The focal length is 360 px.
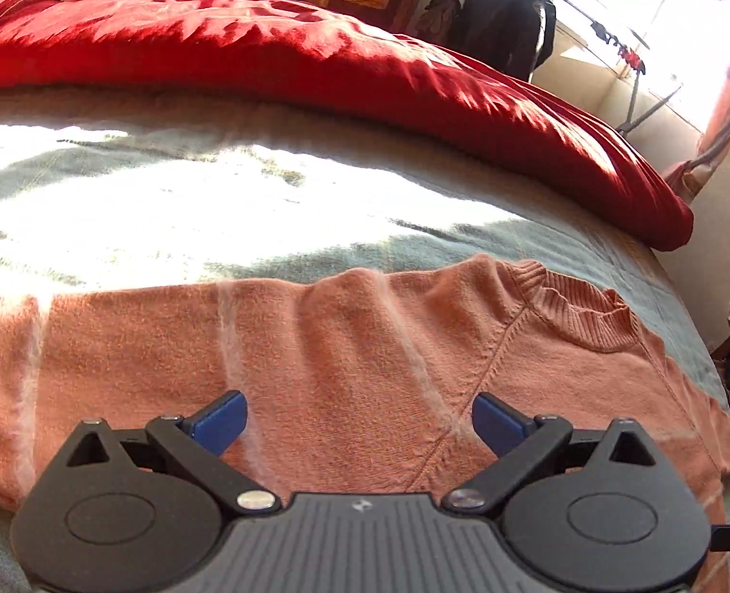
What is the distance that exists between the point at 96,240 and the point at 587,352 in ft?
1.29

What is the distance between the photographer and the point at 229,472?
0.07 meters

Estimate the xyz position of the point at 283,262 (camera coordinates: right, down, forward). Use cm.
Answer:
(-5.4, -2.3, 23.2)

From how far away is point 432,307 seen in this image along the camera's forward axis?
24.1 centimetres

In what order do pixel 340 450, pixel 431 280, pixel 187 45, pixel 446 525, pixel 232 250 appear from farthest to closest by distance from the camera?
pixel 187 45 > pixel 431 280 > pixel 232 250 > pixel 340 450 > pixel 446 525

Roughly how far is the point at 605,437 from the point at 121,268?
0.25 metres

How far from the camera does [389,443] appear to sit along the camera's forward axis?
160 mm

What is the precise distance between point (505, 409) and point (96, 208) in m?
0.29

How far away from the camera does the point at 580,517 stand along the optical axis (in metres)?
0.05

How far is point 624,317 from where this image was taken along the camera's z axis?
1.021 feet

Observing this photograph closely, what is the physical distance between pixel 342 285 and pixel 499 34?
54.14 inches

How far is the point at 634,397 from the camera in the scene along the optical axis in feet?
0.81

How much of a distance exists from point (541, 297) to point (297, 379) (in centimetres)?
22.5

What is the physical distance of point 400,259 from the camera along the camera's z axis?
269 millimetres

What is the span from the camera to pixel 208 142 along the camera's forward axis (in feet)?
1.00

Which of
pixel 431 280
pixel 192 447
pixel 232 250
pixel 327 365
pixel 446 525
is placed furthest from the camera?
pixel 431 280

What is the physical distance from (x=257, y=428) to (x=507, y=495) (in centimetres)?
11.8

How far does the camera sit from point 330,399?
0.17 meters

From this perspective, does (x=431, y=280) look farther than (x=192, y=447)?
Yes

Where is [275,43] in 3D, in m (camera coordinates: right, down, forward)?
(-0.106, -0.304, 0.340)

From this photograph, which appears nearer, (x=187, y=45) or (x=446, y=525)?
(x=446, y=525)

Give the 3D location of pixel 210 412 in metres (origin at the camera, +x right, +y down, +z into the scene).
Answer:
(-0.051, 0.038, 0.106)

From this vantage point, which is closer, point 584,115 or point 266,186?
point 266,186
